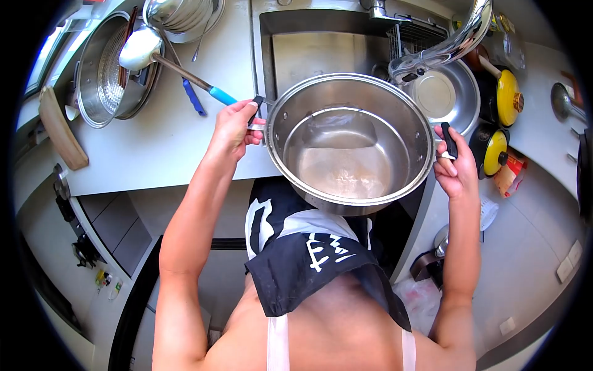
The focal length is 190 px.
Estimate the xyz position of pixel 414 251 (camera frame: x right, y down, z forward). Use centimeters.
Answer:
(59.9, 39.8, 84.2)

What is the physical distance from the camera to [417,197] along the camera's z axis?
867 mm

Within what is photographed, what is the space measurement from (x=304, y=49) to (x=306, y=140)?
0.392 meters

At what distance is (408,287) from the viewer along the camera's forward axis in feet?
2.857

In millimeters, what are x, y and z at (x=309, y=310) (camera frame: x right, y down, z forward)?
(9, 182, 214)

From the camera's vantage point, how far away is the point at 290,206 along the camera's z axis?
19.34 inches

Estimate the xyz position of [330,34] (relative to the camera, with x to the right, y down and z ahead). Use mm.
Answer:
(137, -699, 734)

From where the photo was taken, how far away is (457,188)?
0.250m

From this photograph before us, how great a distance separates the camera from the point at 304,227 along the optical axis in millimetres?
408

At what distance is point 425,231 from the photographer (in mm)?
810

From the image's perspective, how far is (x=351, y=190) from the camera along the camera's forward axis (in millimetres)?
427

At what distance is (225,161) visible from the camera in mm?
283

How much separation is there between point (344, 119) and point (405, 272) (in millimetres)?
978

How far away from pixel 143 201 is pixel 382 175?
5.906 feet

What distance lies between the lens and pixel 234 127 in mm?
275

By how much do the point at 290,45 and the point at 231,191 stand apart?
1.287m

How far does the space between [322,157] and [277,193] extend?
174mm

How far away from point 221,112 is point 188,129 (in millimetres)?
252
